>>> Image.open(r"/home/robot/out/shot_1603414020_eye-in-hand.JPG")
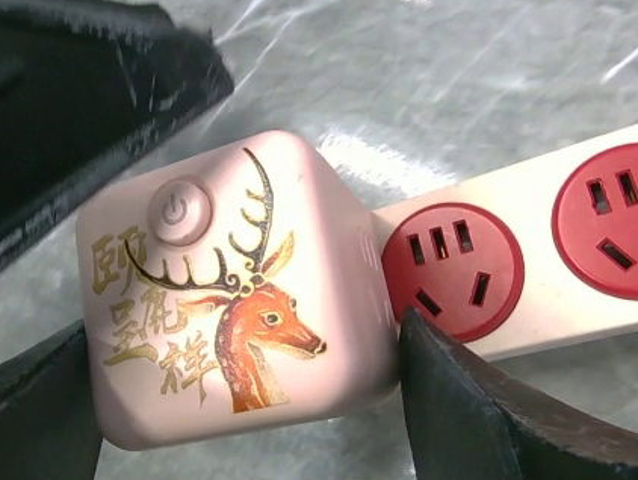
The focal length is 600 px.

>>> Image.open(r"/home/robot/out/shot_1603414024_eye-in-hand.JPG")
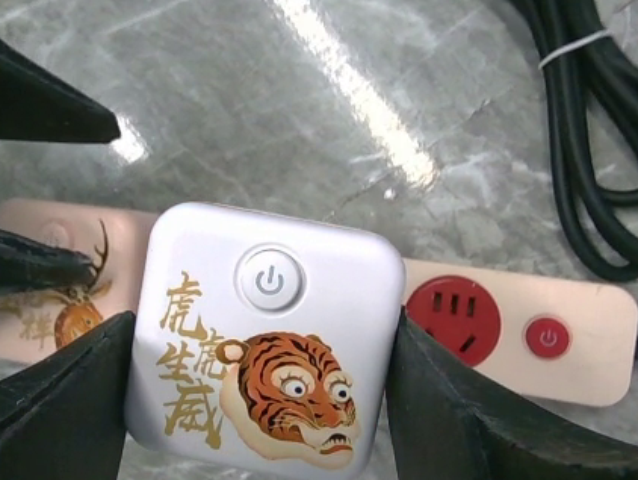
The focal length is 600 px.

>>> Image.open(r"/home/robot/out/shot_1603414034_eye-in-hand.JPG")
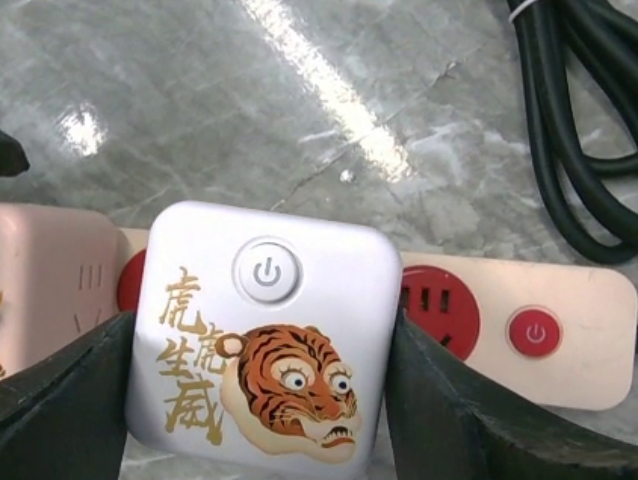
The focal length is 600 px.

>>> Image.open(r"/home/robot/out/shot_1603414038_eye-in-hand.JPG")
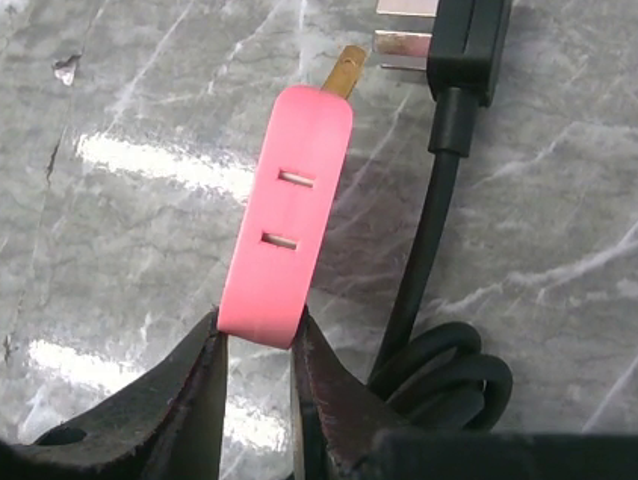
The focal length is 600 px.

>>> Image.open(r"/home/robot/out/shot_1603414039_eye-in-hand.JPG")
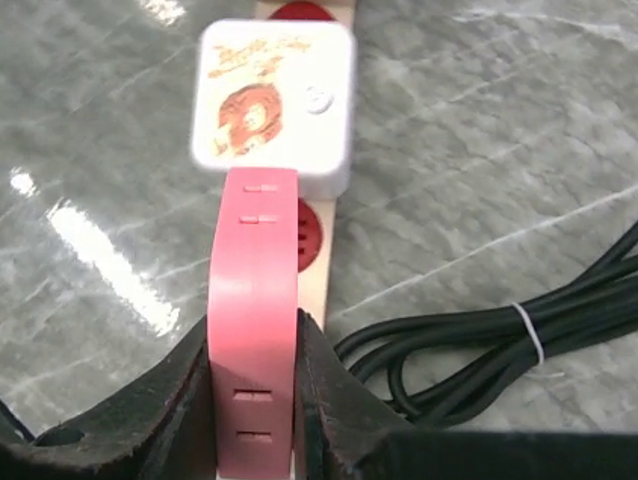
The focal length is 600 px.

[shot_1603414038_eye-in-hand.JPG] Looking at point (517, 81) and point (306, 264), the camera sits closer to point (306, 264).
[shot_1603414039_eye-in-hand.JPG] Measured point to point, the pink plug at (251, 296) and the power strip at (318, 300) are 6 inches apart.
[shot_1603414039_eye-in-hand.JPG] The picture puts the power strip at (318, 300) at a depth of 10 inches.
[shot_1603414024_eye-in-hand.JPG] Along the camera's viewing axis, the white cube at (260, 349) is 5 inches out.
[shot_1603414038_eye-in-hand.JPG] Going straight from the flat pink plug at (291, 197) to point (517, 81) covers 4 inches.
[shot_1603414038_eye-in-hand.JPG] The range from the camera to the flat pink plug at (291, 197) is 5 inches.
